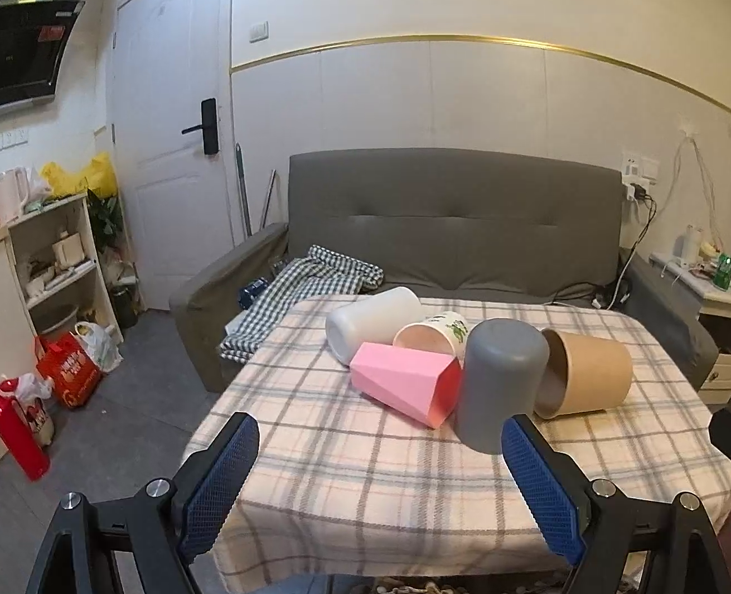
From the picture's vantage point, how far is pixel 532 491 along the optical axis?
0.256ft

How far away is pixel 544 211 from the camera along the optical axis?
0.963 metres

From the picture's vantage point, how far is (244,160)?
129.5 centimetres

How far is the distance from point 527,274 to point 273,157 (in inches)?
40.92

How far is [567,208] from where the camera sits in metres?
0.937

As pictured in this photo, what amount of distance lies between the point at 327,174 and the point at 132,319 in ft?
4.798

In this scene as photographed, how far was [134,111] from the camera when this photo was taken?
1307mm

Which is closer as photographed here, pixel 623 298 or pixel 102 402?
pixel 623 298

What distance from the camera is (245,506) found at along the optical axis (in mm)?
228

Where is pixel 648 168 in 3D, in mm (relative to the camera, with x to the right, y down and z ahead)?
(1018, -500, 872)

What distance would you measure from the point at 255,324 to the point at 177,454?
19.79 inches

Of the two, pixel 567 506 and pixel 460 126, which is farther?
pixel 460 126

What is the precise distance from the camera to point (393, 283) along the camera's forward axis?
1133 millimetres

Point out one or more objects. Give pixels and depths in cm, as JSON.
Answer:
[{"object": "plaid tablecloth", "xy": [381, 472], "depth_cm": 25.5}, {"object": "white cup", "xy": [372, 322], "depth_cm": 37.6}, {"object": "pink faceted cup", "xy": [405, 382], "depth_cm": 29.0}, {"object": "tan paper cup", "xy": [586, 381], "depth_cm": 25.2}, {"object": "printed cup", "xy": [434, 333], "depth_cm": 33.2}, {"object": "grey cup", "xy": [497, 382], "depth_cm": 23.7}]

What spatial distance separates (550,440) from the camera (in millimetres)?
266

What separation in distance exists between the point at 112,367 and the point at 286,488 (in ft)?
5.058

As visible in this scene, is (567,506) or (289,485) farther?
(289,485)

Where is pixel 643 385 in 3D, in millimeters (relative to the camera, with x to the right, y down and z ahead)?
(345, 103, 313)
